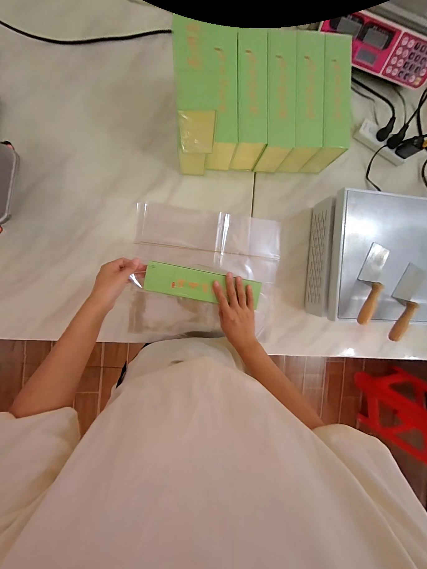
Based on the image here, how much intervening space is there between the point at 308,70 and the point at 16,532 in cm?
83.5

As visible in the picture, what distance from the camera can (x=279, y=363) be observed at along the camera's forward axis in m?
1.37

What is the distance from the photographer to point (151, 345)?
54.6 cm

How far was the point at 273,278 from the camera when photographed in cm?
60.5

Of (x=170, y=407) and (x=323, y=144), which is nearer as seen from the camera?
(x=170, y=407)

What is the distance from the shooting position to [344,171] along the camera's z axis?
62.7cm

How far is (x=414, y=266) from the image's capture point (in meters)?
0.50

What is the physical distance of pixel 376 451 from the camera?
285 millimetres

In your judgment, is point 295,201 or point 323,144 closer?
point 323,144

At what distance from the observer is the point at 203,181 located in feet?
1.90

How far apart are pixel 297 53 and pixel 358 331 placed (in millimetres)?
739

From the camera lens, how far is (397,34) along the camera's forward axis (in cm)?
52.2

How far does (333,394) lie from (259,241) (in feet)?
4.63

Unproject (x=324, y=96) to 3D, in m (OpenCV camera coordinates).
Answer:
(0.259, -0.440, 0.478)

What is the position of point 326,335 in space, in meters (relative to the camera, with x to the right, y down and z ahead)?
(0.343, 0.156, 0.618)

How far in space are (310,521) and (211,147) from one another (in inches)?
21.96

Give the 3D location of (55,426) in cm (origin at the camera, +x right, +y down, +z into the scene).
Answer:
(-20.4, 18.2, 26.3)

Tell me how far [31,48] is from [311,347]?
1.08 meters

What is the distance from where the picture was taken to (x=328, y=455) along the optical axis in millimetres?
241

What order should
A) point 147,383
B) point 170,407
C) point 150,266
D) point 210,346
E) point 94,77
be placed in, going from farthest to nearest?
point 94,77, point 210,346, point 150,266, point 147,383, point 170,407

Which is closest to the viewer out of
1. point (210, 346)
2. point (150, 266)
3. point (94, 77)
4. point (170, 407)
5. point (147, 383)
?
point (170, 407)

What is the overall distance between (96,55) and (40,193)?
39.9 centimetres

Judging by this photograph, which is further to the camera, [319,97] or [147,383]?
[319,97]
